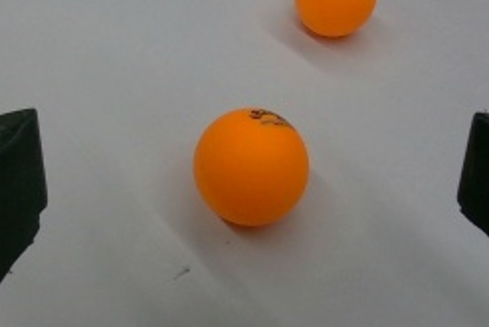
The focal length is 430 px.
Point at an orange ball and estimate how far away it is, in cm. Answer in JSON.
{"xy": [252, 155], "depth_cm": 13.3}
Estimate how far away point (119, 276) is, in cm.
14.3
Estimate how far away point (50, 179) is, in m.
0.165
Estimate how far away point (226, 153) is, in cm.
13.6
